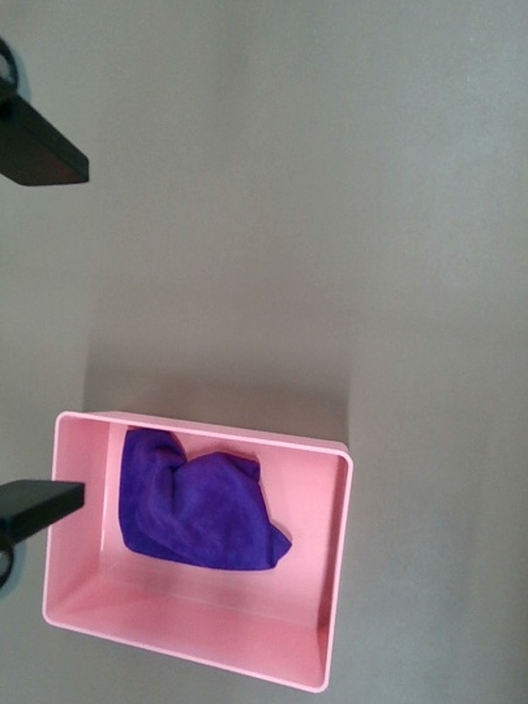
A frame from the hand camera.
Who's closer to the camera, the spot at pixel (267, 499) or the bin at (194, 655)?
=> bin at (194, 655)
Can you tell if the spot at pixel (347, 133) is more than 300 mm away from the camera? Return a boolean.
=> true
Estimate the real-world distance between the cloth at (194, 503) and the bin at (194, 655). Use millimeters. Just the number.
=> 156
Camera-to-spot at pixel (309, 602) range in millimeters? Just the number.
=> 579
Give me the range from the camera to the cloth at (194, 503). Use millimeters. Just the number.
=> 578
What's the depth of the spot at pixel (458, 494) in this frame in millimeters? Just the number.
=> 545
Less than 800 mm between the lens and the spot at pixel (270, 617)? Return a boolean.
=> true
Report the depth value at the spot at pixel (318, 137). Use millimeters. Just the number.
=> 582
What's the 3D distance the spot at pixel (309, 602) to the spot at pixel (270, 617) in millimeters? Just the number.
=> 52
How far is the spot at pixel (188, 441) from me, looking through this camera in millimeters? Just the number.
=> 613
